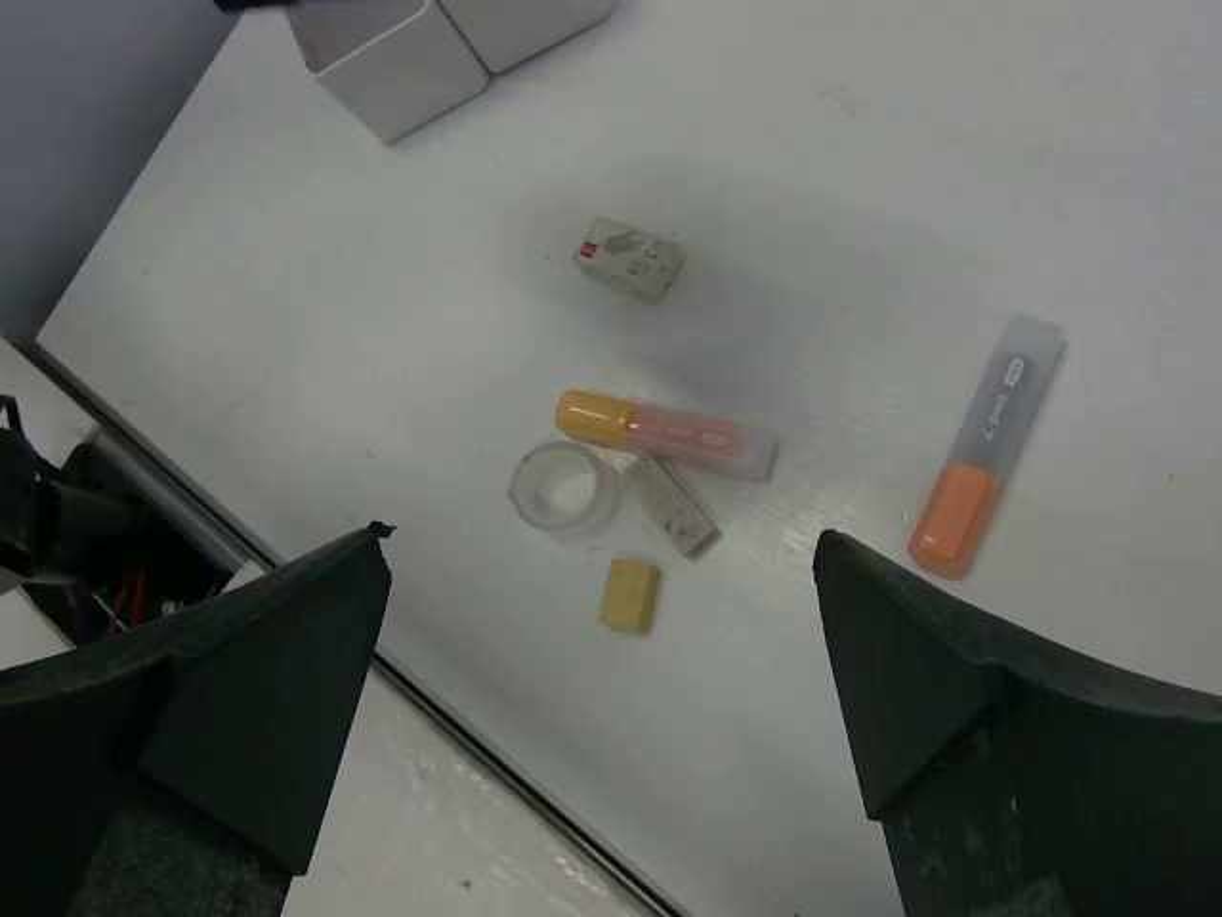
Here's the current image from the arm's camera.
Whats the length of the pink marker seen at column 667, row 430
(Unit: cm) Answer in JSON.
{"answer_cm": 11.7}

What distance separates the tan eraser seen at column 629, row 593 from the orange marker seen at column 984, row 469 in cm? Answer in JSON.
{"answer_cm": 16.6}

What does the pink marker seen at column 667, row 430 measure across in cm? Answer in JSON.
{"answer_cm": 2.4}

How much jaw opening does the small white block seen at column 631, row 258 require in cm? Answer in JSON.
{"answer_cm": 3.4}

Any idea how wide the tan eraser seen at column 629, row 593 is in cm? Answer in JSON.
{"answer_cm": 2.6}

